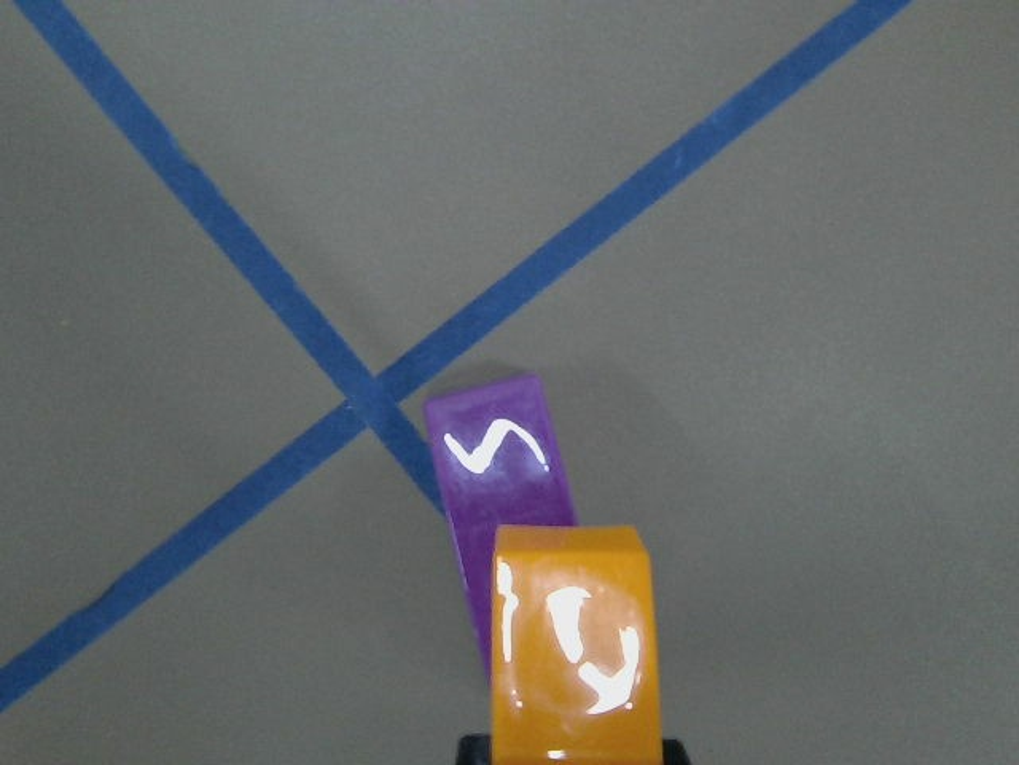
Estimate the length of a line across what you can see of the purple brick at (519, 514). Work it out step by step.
Real span ≈ 3.1 cm
Edges: (453, 531), (572, 501)
Span in the image = √((572 - 453)² + (531 - 501)²) = 123 px
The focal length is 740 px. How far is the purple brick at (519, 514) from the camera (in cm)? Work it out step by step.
Depth = focal length · real span / span in the image = 740 · 3.1 / 123 = 18.7 cm
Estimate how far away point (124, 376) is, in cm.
20.2
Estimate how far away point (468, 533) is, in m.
0.184
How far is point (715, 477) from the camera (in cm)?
21.2
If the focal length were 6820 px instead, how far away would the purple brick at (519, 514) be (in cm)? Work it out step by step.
Depth = focal length · real span / span in the image = 6820 · 3.1 / 123 = 171.9 cm
